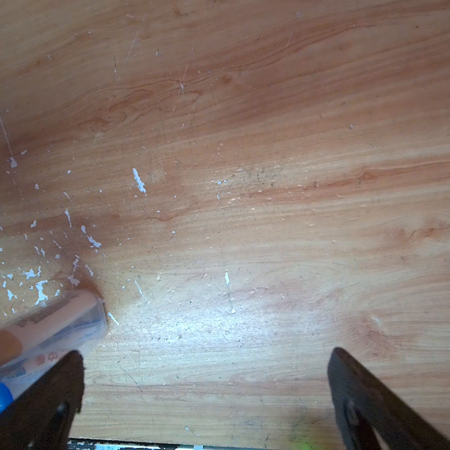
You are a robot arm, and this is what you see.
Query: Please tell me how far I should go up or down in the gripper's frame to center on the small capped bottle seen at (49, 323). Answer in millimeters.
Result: down: 99
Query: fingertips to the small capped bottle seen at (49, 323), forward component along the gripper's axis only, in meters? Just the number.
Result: 0.108
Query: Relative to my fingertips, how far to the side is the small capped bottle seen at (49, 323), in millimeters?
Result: left: 149
